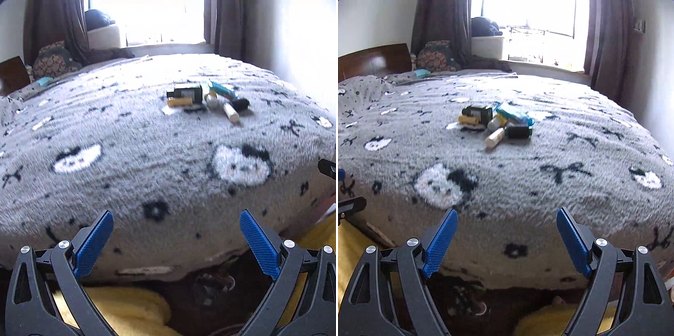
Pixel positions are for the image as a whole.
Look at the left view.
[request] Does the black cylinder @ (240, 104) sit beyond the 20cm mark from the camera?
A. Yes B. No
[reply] A
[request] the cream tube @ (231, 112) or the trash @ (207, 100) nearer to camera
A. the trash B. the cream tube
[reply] B
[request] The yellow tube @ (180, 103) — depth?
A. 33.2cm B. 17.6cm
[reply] A
